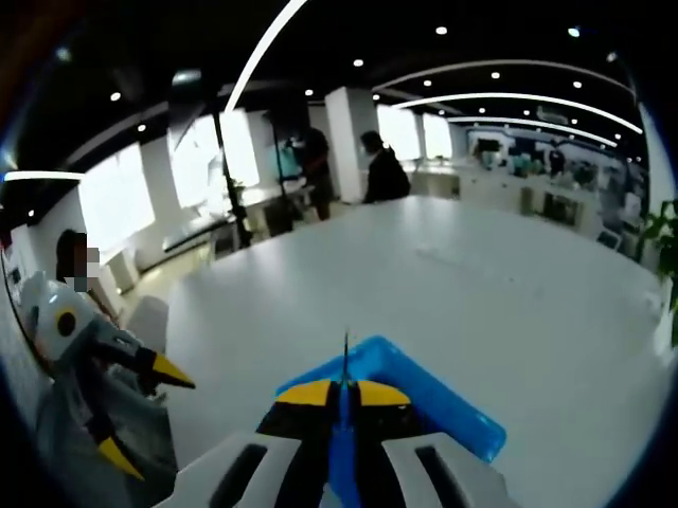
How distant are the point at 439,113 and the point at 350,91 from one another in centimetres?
312.5

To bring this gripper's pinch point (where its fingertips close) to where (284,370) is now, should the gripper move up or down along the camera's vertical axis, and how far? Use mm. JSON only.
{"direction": "down", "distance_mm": 68}

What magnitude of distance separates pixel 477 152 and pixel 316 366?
207.51 inches

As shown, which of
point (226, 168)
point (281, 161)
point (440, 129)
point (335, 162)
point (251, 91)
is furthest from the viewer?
point (440, 129)

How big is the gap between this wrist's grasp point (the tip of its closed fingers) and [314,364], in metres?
0.159

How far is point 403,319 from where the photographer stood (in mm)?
320

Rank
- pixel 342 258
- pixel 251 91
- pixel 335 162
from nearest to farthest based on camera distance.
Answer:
pixel 342 258 → pixel 251 91 → pixel 335 162

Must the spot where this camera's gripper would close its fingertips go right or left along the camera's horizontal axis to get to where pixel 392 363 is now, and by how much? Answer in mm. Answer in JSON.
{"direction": "right", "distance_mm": 49}

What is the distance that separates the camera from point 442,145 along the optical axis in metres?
4.865

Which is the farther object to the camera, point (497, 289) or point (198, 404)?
point (497, 289)

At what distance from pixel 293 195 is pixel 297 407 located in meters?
2.258

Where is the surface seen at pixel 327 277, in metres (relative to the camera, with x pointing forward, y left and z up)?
(0.463, 0.028, -0.015)

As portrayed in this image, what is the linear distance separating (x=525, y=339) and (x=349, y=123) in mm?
4004

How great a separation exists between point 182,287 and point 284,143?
1604mm

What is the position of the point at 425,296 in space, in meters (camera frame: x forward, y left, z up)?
(0.358, -0.141, -0.045)

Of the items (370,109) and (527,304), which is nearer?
(527,304)

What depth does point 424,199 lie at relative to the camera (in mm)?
1000

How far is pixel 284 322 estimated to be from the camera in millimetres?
351

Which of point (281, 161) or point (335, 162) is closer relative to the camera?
point (281, 161)

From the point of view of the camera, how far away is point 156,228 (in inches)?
115.08

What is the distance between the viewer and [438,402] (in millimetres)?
163

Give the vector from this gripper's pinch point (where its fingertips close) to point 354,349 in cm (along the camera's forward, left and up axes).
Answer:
(9.4, -0.9, -1.9)

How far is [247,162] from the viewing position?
11.348ft

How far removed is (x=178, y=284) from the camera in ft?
1.797

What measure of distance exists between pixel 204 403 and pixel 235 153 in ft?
13.663

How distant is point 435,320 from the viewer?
0.305m

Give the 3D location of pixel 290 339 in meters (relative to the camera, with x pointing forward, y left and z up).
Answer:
(0.315, 0.074, -0.102)
